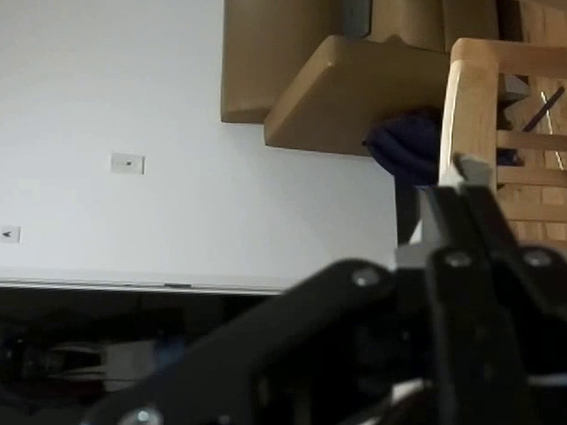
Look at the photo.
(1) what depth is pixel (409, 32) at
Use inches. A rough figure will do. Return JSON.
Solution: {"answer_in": 99}
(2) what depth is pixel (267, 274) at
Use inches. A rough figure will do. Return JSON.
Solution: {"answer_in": 138}
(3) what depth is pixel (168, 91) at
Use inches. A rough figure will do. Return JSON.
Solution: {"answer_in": 143}
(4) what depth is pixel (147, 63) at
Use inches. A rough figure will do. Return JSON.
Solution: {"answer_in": 144}
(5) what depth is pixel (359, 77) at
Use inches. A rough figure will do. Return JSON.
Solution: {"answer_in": 99}
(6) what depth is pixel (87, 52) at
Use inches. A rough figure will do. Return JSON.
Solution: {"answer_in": 142}
